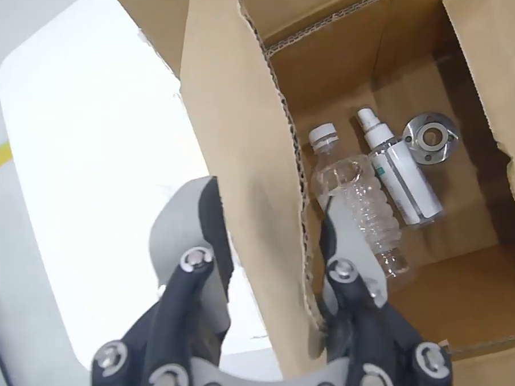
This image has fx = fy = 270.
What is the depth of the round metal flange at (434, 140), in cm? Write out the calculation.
True size ≈ 5.7 cm
Endpoints: (419, 114), (445, 160)
Apparent size = sqrt((445 - 419)^2 + (160 - 114)^2) = 53 px
Depth = focal length * true size / apparent size = 270 * 5.7 / 53 = 29.0 cm
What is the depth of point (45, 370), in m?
1.328
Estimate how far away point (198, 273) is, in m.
0.085
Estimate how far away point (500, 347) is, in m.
0.140
